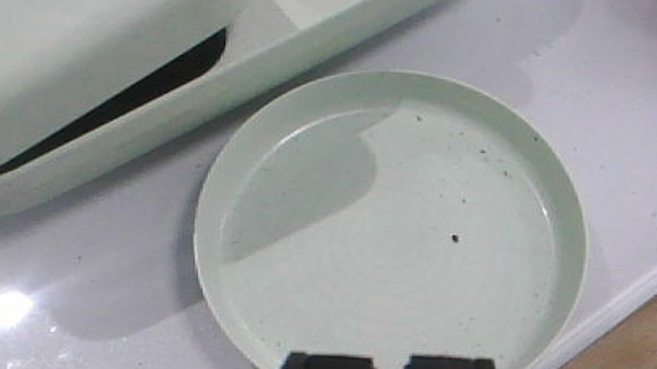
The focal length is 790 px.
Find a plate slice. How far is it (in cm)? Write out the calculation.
Location: (385, 219)
Opposite edges: (201, 195), (583, 272)
Apparent span = sqrt((583 - 201)**2 + (272 - 195)**2) = 390 px
Real span ~ 18.4 cm
Depth = focal length * real span / apparent span = 790 * 18.4 / 390 = 37.3 cm
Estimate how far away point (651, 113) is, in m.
0.437
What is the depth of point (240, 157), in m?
0.390
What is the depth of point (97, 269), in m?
0.375
